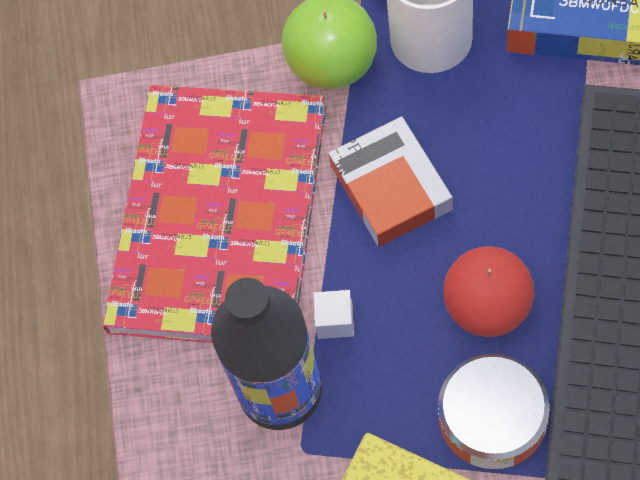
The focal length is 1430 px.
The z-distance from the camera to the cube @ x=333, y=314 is 114.4cm.
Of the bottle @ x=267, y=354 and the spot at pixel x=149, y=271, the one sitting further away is the spot at pixel x=149, y=271.
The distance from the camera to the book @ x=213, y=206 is 120.6cm.
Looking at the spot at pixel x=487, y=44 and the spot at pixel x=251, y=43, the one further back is the spot at pixel x=251, y=43.
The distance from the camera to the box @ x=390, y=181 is 119.2cm.
